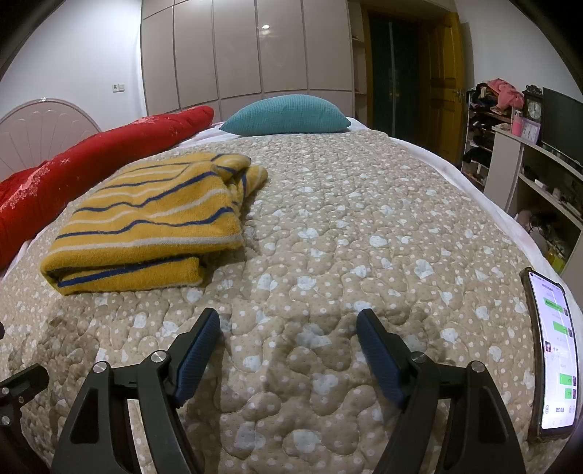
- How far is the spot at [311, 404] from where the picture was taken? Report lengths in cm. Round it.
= 9
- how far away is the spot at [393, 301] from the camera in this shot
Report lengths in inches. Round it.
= 5
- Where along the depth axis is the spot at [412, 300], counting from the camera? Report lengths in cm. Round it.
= 13
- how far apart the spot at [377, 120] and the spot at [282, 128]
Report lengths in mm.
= 2631
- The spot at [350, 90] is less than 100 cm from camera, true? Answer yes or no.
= No
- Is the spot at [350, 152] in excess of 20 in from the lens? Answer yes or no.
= No
